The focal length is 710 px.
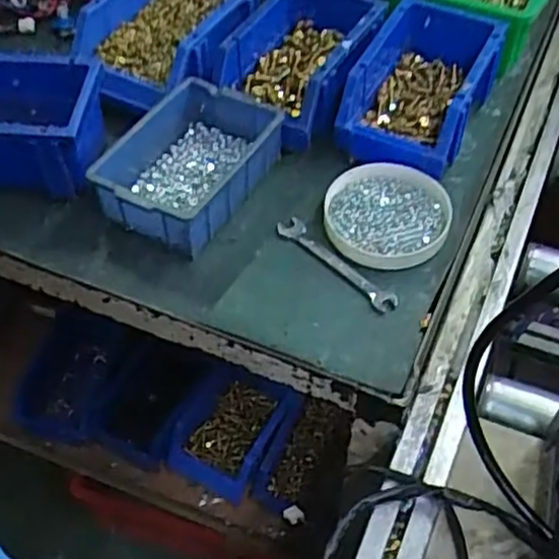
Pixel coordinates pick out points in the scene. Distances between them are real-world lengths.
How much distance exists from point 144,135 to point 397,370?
307 millimetres

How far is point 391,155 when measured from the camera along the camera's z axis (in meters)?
0.650

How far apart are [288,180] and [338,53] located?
0.125m

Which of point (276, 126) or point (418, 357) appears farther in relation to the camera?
point (276, 126)

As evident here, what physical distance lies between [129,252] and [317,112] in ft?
0.715

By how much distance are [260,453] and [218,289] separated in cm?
34.3

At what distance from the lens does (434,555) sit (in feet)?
1.472

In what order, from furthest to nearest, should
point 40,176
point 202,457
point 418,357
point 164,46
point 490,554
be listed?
point 202,457
point 164,46
point 40,176
point 418,357
point 490,554

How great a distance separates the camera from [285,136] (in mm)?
653

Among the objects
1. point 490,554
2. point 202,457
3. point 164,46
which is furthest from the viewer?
point 202,457

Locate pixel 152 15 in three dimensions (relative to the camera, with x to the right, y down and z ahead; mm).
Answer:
(-127, -265, 750)

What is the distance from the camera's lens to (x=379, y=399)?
1.660 ft

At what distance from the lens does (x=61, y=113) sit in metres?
0.655

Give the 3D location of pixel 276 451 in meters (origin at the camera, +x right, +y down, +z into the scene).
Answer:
(-0.004, 0.211, 0.862)

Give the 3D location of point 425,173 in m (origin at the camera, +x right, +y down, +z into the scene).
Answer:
(0.129, -0.092, 0.631)

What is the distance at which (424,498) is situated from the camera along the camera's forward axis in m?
0.473

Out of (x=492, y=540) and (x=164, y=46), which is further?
(x=164, y=46)

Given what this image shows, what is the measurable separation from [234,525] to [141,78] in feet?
1.706

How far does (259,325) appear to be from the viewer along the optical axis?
0.545m

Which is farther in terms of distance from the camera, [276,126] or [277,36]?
[277,36]

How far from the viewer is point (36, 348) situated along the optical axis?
3.389ft

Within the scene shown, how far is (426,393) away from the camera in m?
0.528

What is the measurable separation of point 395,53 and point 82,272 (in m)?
0.380
